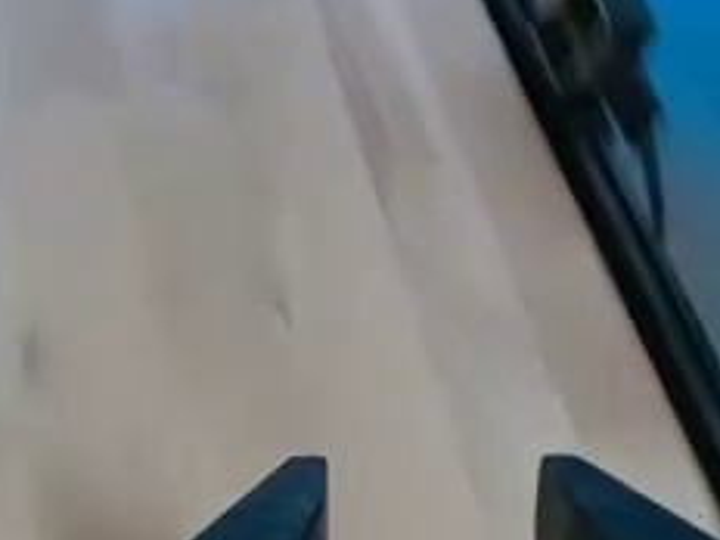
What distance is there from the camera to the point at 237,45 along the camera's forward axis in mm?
444

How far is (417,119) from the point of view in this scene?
0.45 meters

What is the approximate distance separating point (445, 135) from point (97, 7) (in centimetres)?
16.0

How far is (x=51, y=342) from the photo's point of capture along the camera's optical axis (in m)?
0.33

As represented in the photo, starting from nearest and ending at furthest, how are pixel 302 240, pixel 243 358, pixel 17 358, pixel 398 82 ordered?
1. pixel 17 358
2. pixel 243 358
3. pixel 302 240
4. pixel 398 82

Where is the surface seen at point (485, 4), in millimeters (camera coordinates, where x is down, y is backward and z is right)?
(-137, -528, 65)

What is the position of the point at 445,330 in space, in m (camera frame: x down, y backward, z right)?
(0.023, -0.377, 0.032)

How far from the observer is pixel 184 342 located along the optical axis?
340 millimetres

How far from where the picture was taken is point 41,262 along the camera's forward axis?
34.4cm

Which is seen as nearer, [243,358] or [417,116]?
[243,358]

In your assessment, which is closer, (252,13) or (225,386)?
(225,386)

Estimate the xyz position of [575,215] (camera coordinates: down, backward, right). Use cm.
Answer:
(-2.3, -43.9, 9.3)

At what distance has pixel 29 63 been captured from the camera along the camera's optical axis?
1.314 feet

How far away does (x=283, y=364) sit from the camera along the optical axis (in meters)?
0.35

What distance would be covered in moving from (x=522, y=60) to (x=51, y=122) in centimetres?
23.0

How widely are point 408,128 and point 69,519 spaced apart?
0.23 meters

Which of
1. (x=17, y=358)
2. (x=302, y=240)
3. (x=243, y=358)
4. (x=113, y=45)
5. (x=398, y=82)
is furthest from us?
(x=398, y=82)

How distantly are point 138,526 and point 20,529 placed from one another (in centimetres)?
3.4

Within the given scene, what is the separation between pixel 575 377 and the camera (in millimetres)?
381

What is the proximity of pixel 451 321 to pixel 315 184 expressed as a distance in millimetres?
79

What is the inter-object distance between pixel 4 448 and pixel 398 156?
0.21m

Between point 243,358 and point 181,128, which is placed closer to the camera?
point 243,358

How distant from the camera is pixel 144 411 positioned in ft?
1.05
